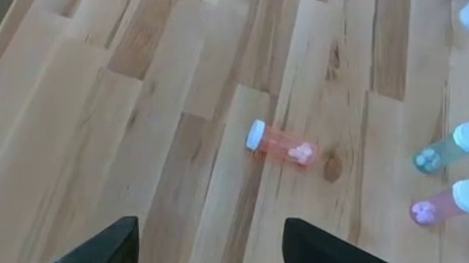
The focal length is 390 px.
Question: If the camera image were mistakenly flipped horizontally, would the pink bottle at pixel 463,200 appear to the right or left of the gripper?
[A] left
[B] right
Answer: A

Question: In the camera image, does the pink bottle at pixel 463,200 fail to be on the gripper's right?
[A] yes
[B] no
Answer: B

